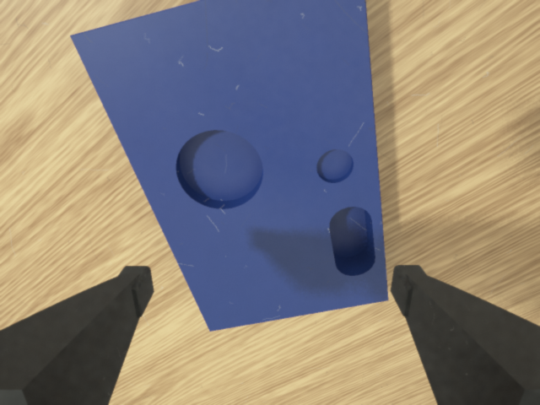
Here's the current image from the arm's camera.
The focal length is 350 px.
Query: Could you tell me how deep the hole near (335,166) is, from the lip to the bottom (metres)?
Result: 0.004
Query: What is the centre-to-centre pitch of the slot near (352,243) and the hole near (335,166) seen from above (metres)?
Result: 0.052
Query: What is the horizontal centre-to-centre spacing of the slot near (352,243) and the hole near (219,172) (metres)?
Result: 0.088
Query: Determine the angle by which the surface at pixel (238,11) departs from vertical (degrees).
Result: 90
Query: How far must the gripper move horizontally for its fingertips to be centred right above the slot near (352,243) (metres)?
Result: 0.057
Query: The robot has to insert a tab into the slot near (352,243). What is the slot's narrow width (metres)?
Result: 0.024
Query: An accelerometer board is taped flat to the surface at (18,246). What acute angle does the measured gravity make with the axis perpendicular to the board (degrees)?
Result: 0
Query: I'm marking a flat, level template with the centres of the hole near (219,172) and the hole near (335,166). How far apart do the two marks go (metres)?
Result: 0.060
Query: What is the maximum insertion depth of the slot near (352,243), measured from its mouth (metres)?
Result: 0.018
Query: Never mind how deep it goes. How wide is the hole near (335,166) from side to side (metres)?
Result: 0.019
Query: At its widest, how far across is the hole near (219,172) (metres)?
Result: 0.045
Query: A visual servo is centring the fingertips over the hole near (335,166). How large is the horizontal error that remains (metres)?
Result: 0.039
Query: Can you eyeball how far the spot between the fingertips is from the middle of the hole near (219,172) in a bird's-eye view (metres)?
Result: 0.031
